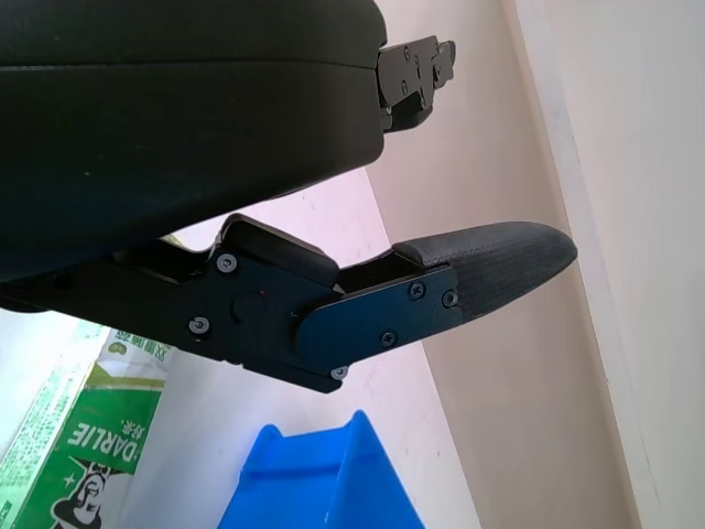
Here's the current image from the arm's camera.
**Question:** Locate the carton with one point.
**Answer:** (78, 441)

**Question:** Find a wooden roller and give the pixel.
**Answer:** I don't see the wooden roller anywhere in the frame.

